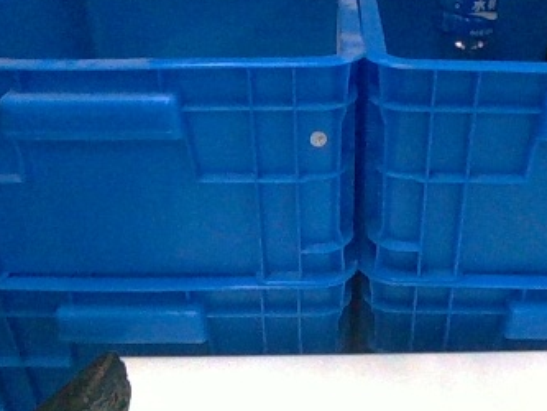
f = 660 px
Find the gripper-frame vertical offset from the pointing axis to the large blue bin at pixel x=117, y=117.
down 70 mm
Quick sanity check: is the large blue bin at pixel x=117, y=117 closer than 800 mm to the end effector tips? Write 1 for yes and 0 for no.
1
